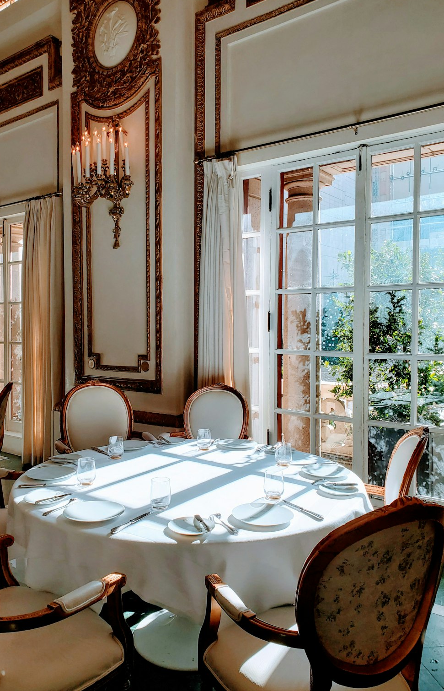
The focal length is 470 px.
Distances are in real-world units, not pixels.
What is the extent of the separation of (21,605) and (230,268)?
6.64 ft

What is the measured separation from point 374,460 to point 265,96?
213 cm

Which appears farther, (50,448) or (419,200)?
(50,448)

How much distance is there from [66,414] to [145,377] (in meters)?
0.73

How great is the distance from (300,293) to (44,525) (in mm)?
1864

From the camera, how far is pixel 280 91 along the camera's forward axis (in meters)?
2.66

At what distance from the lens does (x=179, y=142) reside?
2894 millimetres

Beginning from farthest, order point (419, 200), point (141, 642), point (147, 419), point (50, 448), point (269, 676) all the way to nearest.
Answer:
point (50, 448), point (147, 419), point (419, 200), point (141, 642), point (269, 676)

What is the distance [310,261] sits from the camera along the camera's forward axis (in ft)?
8.83

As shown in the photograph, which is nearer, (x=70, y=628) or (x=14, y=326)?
(x=70, y=628)

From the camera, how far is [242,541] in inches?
47.8

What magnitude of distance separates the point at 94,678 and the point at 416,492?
176cm

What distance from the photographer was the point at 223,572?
121 cm

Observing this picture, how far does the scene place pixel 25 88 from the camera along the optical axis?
12.8 feet

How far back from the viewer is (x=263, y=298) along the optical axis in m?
2.87

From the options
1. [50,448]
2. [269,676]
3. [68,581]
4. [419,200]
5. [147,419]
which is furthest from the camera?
[50,448]

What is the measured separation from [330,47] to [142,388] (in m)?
2.23

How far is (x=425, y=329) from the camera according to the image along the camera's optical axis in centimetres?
233

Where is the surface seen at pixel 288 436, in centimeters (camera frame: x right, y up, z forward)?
(39, -54, 280)

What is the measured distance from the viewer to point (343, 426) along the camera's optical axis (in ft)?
8.44

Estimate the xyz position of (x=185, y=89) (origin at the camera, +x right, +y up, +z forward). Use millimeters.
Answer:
(-225, 1596, 2919)

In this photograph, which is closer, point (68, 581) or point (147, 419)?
point (68, 581)

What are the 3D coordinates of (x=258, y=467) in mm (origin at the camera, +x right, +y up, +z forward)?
(139, -468, 1809)
